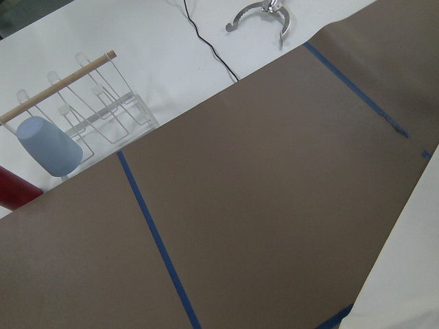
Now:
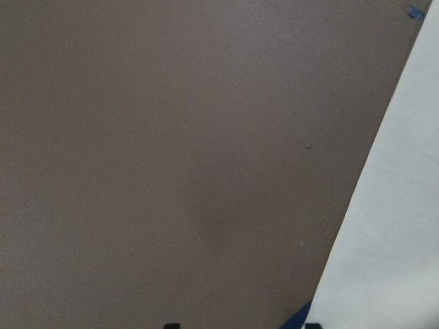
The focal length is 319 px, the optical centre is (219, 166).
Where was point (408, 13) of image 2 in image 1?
[422, 154]
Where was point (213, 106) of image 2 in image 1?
[308, 193]
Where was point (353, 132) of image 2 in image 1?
[384, 217]
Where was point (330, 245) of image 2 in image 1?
[366, 274]
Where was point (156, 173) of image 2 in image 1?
[276, 225]
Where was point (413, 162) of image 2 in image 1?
[414, 238]
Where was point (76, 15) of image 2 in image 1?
[231, 129]
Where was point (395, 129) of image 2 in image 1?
[407, 219]
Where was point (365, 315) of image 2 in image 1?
[381, 310]
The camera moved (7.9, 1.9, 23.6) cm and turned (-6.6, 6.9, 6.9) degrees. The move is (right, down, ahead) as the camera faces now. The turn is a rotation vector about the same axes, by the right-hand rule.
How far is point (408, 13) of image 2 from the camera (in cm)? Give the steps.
Same point in image 1: (422, 154)
Lens distortion: small
Corrected for the turn = (422, 154) rotated by (6.6, -6.9, -6.9) degrees = (369, 98)
Shift in y = 98 − 13 = 85 px
Pixels from centre = 98 − 166 = -68 px
Depth = (focal length × move down − pixels from centre × move ahead) / shift = (319 × 1.9 − (-68) × 23.6) / 85 = (606.1 − (-1604.8)) / 85 = 2210.9 / 85 = 26.0 cm
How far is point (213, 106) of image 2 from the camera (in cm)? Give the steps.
Same point in image 1: (308, 193)
Lens distortion: small
Corrected for the turn = (308, 193) rotated by (6.6, -6.9, -6.9) degrees = (268, 148)
Shift in x = 268 − 213 = 55 px
Pixels from centre = 268 − 219 = 49 px
Depth = (focal length × move right − pixels from centre × move ahead) / shift = (319 × 7.9 − 49 × 23.6) / 55 = (2520.1 − 1156.4) / 55 = 1363.7 / 55 = 24.8 cm
